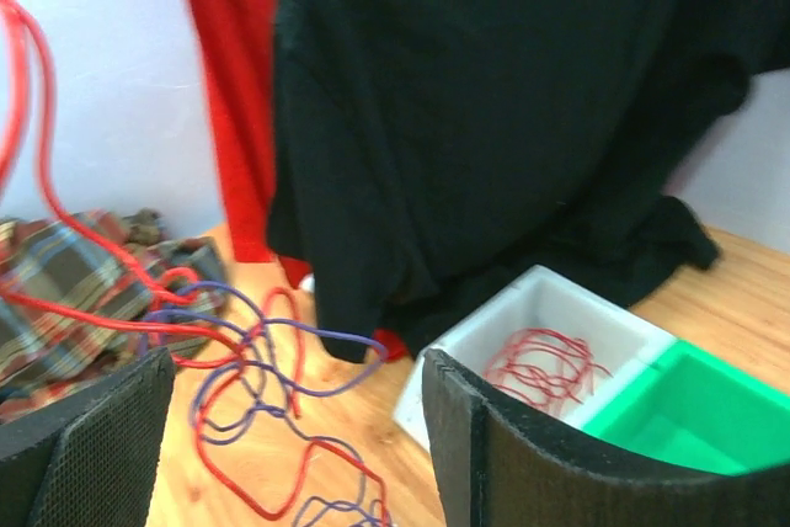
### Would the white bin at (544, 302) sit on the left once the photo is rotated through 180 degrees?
Yes.

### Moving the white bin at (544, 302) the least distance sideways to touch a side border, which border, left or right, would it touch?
Right.

